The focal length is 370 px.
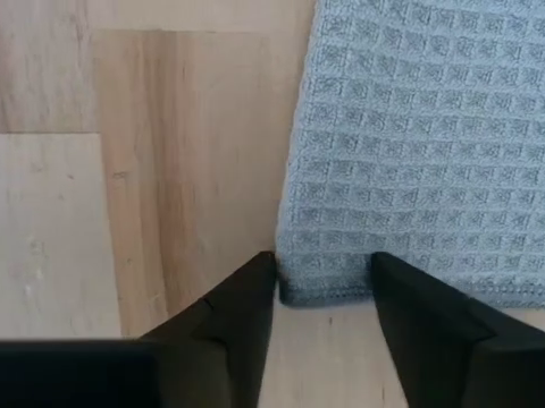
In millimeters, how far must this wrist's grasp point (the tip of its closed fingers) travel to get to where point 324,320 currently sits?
16

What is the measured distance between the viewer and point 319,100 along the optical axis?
0.307 ft

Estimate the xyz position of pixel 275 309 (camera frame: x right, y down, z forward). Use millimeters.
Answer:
(1, 31, 109)

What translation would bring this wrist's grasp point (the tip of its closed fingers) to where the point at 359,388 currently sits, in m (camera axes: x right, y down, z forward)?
(0.012, 0.040, 0.007)

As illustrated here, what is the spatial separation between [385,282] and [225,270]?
0.145ft

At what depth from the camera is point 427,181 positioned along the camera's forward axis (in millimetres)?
101

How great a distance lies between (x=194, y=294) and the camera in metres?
0.106

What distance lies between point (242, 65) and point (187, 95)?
0.052 feet

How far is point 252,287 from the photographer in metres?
0.081

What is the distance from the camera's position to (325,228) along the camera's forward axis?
3.96 inches

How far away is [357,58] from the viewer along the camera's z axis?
3.59 inches

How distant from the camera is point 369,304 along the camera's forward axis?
0.361 feet

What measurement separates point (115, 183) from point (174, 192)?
1.5cm

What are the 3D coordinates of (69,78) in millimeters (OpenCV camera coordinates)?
(-50, -31, 92)

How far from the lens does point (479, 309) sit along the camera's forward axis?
0.218ft

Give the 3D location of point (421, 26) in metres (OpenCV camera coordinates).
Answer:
(0.038, -0.045, 0.091)

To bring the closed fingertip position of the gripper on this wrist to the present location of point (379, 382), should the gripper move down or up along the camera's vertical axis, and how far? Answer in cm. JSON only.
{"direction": "down", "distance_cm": 3.8}

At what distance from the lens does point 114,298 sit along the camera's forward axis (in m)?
0.104

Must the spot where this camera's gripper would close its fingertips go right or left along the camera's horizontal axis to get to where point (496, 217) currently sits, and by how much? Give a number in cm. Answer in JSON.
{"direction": "right", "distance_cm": 5.0}

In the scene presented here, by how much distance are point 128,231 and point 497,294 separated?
0.361ft

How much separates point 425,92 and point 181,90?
0.064m

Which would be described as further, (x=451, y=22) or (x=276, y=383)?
(x=276, y=383)

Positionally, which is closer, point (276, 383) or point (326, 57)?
point (326, 57)
